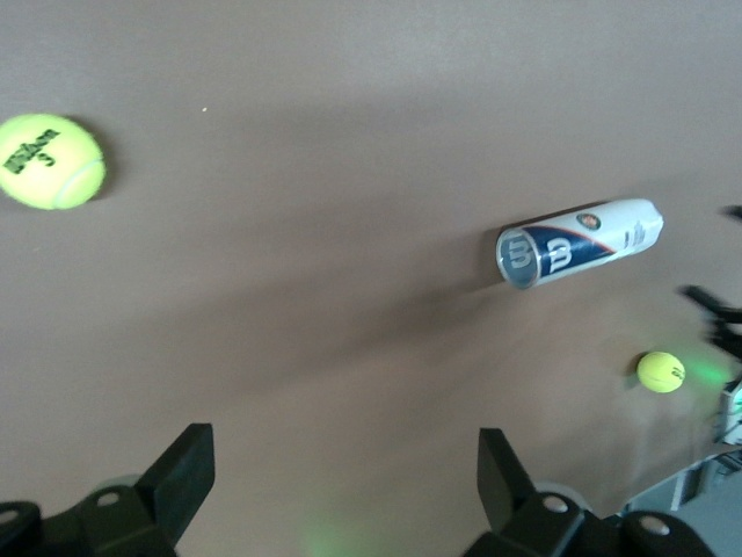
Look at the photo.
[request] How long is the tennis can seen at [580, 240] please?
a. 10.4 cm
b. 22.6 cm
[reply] b
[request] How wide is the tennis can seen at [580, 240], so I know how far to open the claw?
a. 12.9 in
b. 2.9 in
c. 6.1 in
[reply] b
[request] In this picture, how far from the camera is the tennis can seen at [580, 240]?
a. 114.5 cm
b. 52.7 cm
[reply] b
